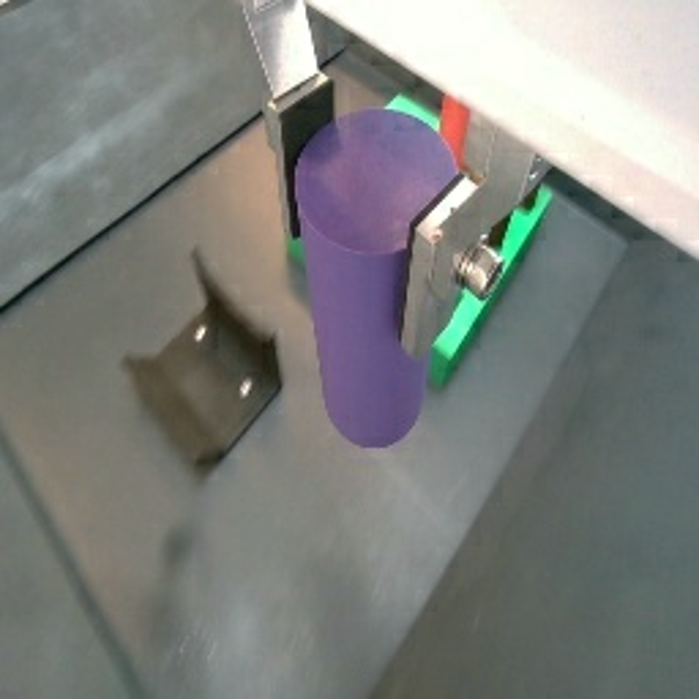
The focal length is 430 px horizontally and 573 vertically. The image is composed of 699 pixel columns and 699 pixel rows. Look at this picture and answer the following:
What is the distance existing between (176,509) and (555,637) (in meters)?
0.32

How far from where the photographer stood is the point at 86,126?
52.4 centimetres

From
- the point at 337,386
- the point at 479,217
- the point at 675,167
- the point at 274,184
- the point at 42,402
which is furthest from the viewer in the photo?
the point at 274,184

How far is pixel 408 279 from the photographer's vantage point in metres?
0.12

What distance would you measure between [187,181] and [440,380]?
0.40m

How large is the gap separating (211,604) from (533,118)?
380mm

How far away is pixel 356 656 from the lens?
348 millimetres

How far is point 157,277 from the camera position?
0.51 metres

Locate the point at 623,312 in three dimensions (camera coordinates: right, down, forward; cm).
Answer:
(30.6, -3.0, 45.7)

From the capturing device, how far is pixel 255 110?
0.64m

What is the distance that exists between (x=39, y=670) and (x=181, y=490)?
140 mm

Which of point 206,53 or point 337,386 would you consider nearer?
point 337,386

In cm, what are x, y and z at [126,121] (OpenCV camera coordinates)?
(-27.8, -22.1, 54.7)

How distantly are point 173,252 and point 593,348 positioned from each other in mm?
492

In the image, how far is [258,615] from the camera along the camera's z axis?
361mm

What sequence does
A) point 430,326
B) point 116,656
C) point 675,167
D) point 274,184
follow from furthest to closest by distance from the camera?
point 274,184, point 116,656, point 430,326, point 675,167

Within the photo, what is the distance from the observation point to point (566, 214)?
563mm

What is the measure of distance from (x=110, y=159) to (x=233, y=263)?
192 millimetres

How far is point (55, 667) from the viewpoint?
0.31 metres

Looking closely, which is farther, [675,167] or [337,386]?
[337,386]

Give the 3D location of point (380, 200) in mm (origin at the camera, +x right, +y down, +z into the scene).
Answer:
(11, -32, 121)

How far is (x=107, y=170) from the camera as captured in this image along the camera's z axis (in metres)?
0.54

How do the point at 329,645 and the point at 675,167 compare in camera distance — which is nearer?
the point at 675,167
